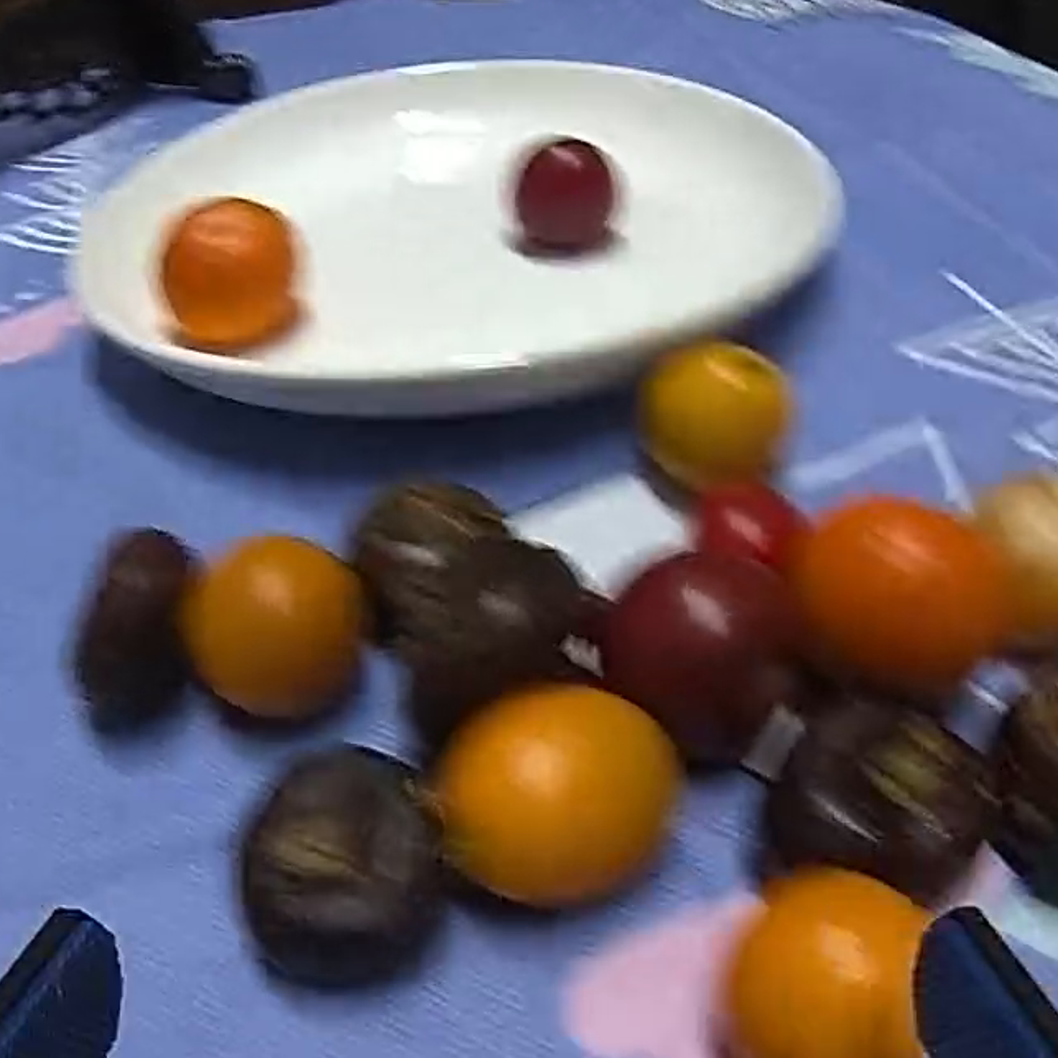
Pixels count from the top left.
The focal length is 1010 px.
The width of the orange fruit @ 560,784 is 3.9 cm.
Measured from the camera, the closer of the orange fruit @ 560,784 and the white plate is the orange fruit.
